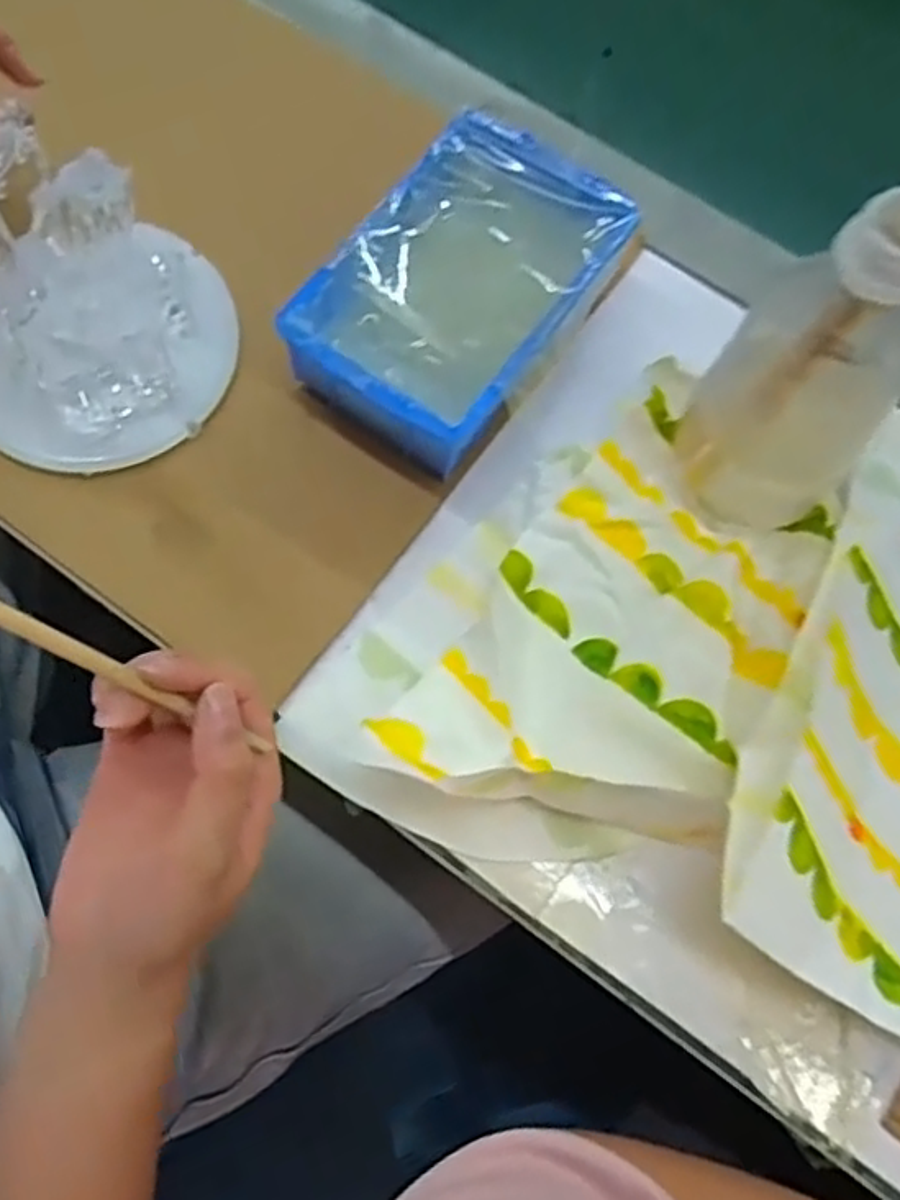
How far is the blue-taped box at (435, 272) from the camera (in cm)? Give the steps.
Edges: (564, 157), (343, 412)
Actual size ≈ 15.0 cm
Apparent size = √((564 − 343)² + (412 − 157)²) = 337 px
Focal length ≈ 950 px
Depth = focal length × actual size ÷ apparent size = 950 × 15.0 ÷ 337 = 42.3 cm
